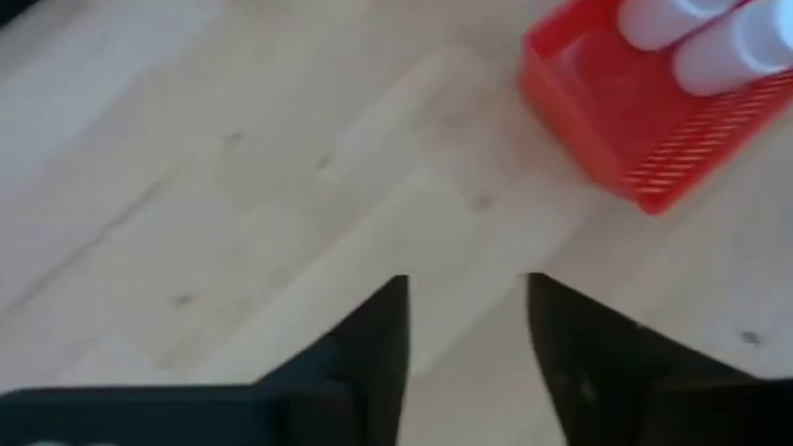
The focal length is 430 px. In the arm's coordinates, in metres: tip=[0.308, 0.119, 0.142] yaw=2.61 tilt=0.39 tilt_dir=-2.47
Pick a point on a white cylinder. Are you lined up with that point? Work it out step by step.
White cylinder: pixel (781, 31)
Going straight down, the gripper lands at: (407, 249)
Error right in the image ≈ 0.175 m
Error up in the image ≈ 0.107 m
Image right, in the arm's axes = (cos(yaw), sin(yaw)) = (cos(2.61), sin(2.61)) = (-0.862, 0.507)
Image up, in the arm's axes = (-sin(yaw), cos(yaw)) = (-0.507, -0.862)
Move = error right × image right + error up × image up = 0.175 × (-0.862, 0.507) + 0.107 × (-0.507, -0.862) = (-0.205, -0.004) m
New position = tip + move = (0.308, 0.119) + (-0.205, -0.004) = (0.103, 0.115) m
Distance to move = √((-0.205)² + (-0.004)²) = 0.205 m
Lined up (within 0.02 m)? 0.205 ≥ 0.02, so no
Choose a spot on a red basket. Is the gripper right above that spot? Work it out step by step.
Red basket: pixel (647, 135)
Going straight down, the gripper lands at: (407, 249)
Error right in the image ≈ 0.153 m
Error up in the image ≈ 0.071 m
Image right, in the arm's axes = (cos(yaw), sin(yaw)) = (cos(2.61), sin(2.61)) = (-0.862, 0.507)
Image up, in the arm's axes = (-sin(yaw), cos(yaw)) = (-0.507, -0.862)
Move = error right × image right + error up × image up = 0.153 × (-0.862, 0.507) + 0.071 × (-0.507, -0.862) = (-0.168, 0.016) m
New position = tip + move = (0.308, 0.119) + (-0.168, 0.016) = (0.140, 0.135) m
Distance to move = √((-0.168)² + 0.016²) = 0.169 m
Lined up (within 0.02 m)? 0.169 ≥ 0.02, so no
